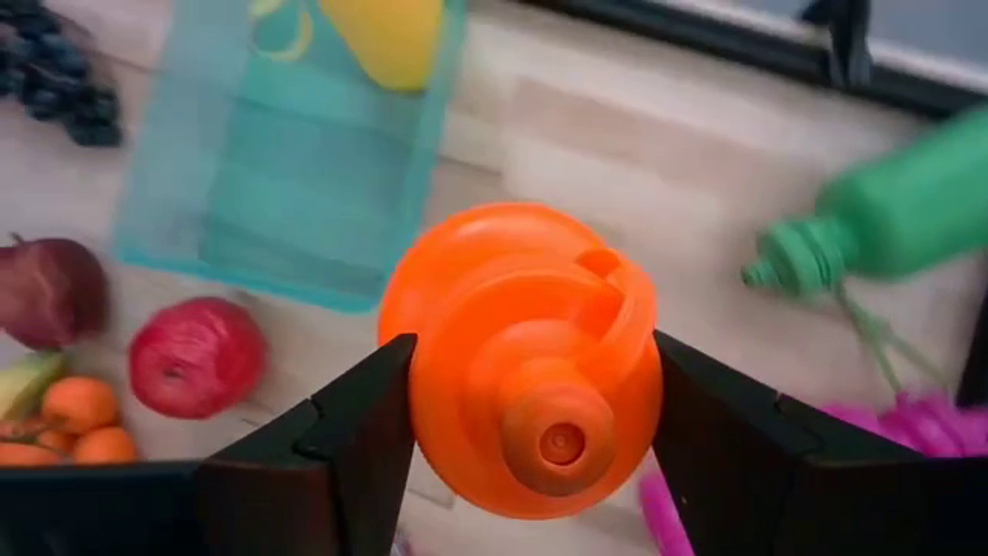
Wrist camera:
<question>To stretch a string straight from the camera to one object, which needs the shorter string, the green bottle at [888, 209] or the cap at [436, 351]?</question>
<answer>the cap</answer>
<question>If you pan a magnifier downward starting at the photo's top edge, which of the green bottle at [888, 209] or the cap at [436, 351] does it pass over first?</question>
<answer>the green bottle</answer>
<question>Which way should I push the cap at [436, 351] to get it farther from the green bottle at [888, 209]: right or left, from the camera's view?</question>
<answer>left</answer>
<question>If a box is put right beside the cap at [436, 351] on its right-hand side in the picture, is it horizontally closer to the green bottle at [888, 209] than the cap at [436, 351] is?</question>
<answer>yes</answer>
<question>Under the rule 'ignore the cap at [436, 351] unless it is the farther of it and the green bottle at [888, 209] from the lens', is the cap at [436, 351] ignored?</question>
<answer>yes</answer>
